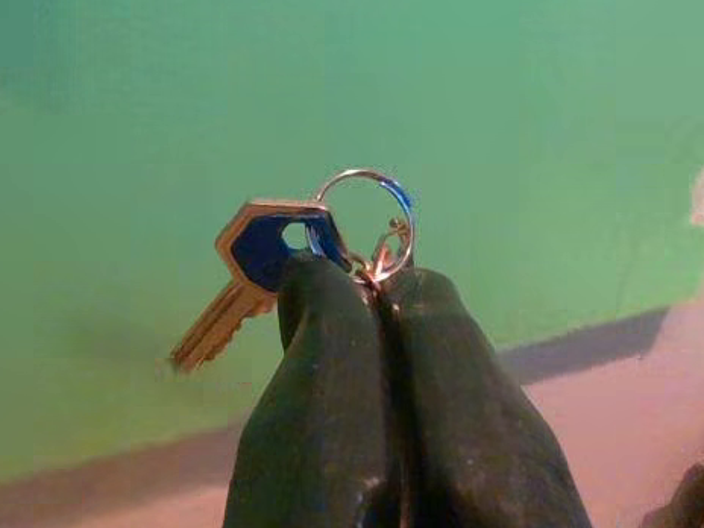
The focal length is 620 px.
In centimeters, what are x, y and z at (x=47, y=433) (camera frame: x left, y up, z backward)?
(11.8, -6.5, -23.8)

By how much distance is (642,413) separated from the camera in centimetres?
49.6

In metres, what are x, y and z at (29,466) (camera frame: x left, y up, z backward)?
(0.127, -0.079, -0.241)

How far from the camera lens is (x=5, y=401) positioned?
0.734 feet

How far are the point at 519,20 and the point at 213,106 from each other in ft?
0.440

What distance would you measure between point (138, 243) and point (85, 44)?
0.070 meters

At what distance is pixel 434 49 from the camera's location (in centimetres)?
24.3

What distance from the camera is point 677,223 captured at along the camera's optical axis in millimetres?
369

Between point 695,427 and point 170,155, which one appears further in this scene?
point 695,427

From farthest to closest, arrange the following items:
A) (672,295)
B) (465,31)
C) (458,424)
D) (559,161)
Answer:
(672,295)
(559,161)
(465,31)
(458,424)

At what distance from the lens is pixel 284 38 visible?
0.701 ft

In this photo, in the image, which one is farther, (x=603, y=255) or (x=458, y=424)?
(x=603, y=255)

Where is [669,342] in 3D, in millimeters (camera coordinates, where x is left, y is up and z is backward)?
(-231, -57, -460)

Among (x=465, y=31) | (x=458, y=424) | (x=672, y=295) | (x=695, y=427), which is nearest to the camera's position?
(x=458, y=424)

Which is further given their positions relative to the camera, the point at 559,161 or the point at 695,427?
the point at 695,427

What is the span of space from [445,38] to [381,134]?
4.5 centimetres

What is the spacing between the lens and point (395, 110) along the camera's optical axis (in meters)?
0.247

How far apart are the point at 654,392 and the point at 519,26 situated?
34.4 centimetres

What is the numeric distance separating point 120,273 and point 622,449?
0.441 metres

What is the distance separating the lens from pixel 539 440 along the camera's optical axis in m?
0.064

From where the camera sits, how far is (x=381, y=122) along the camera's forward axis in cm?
24.6

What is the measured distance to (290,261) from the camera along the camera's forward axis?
0.101 meters

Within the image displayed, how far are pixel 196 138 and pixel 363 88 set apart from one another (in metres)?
0.067
